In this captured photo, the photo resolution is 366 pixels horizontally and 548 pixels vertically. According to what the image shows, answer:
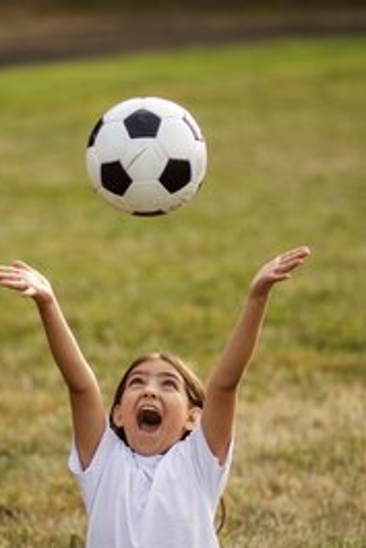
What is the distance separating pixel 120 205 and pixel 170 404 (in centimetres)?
112

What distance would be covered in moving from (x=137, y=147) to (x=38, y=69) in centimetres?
1870

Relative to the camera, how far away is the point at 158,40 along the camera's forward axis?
29418 mm

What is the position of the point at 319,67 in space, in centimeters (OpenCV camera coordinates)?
(230, -350, 2288)

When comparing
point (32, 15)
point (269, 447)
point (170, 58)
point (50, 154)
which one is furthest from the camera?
point (32, 15)

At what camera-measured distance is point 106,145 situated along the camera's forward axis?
15.4 feet

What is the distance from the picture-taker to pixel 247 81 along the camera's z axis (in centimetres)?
2102

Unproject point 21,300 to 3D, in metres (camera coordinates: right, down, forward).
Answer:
(-1.03, 0.17, 8.57)

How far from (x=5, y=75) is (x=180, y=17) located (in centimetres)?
1376

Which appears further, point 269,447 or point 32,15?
point 32,15

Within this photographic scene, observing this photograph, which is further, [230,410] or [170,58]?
[170,58]

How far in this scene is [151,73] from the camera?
2223 cm

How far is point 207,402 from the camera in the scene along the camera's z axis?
12.2ft

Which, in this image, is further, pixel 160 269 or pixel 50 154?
pixel 50 154

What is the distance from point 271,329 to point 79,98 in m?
11.5

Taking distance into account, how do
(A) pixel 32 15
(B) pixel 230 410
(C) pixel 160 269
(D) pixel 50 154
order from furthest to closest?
(A) pixel 32 15 > (D) pixel 50 154 > (C) pixel 160 269 > (B) pixel 230 410

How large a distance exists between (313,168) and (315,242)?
3.35 meters

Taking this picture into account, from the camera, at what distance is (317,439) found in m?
5.91

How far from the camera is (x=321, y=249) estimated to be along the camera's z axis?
9637 millimetres

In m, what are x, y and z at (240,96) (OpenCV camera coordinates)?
(0.82, -2.53, 19.16)

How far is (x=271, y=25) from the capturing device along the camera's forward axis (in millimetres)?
33574

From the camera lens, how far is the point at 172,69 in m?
22.8

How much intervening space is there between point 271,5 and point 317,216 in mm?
27934
